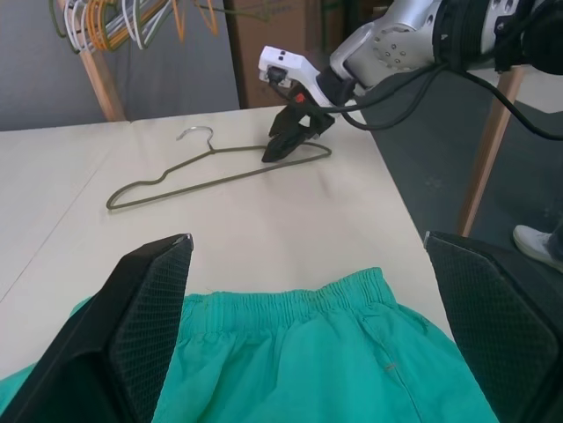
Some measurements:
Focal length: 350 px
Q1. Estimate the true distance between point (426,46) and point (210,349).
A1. 30.4 centimeters

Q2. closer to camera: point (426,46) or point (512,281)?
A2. point (512,281)

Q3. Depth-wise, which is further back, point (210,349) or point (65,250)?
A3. point (65,250)

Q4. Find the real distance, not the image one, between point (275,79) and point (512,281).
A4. 35.6 centimeters

